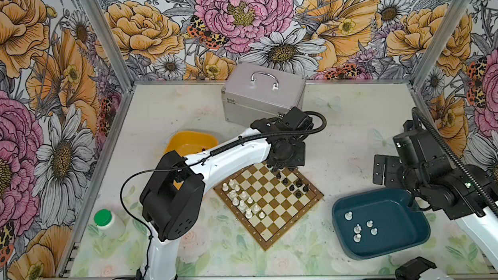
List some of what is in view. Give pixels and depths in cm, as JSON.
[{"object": "teal plastic tray", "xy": [367, 226], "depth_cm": 86.4}]
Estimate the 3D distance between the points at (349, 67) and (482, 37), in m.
0.450
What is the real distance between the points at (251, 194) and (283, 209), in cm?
10.4
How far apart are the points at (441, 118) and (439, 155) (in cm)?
71.2
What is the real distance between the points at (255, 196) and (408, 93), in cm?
76.7
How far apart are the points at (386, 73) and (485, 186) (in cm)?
87.4
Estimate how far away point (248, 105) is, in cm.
100.9
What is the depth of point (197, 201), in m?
0.497
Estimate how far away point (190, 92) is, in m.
1.265
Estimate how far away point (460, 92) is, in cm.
102.6
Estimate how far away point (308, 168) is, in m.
0.996
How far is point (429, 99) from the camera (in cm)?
121.1
